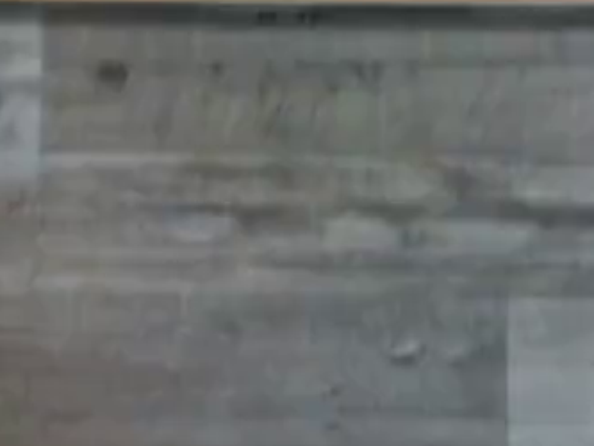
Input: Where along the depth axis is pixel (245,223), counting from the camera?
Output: 56.5 cm
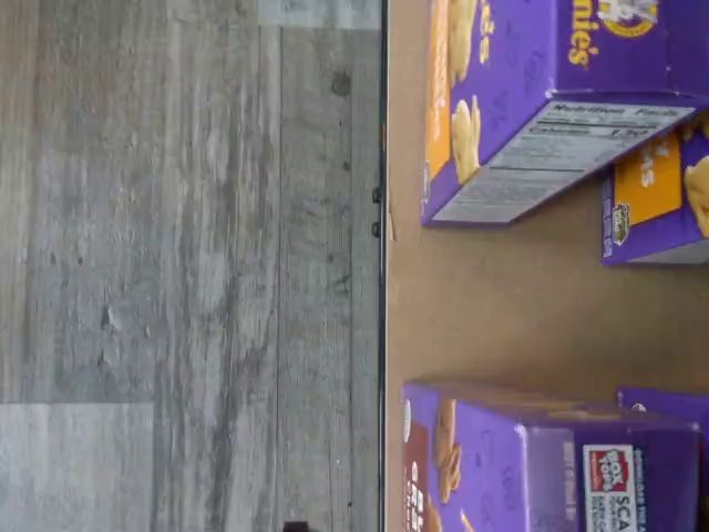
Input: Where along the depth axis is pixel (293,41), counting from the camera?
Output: 44.9 cm
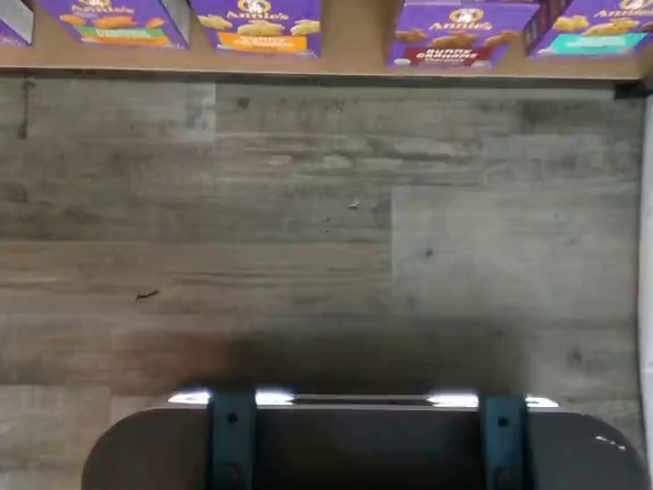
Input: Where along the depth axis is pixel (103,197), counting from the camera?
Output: 94.7 cm
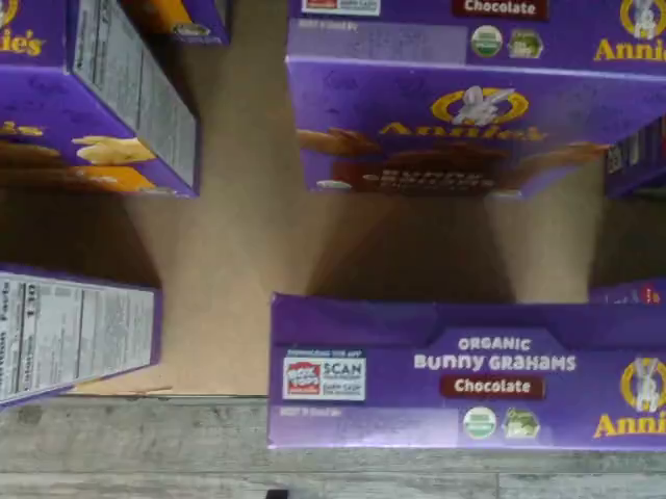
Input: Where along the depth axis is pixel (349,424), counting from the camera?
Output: 18.7 cm
